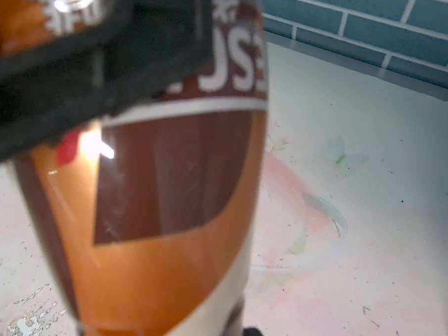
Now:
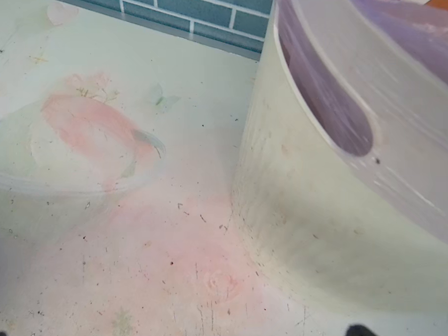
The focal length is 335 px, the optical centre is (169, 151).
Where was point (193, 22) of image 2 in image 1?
[390, 56]
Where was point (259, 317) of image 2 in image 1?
out of view
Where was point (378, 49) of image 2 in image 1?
out of view
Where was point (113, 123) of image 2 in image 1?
[280, 181]
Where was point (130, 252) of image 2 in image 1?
out of view
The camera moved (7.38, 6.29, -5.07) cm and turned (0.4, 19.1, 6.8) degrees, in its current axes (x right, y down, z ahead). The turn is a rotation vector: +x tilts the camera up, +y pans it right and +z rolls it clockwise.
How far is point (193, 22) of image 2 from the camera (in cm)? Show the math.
Match in image 1: (390, 56)
Lens distortion: small, but non-square pixels can throw off triangulation
Depth ≈ 54.7 cm
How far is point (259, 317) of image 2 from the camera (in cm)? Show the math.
Match in image 1: out of view, so can't triangulate
Depth ≈ 35.1 cm
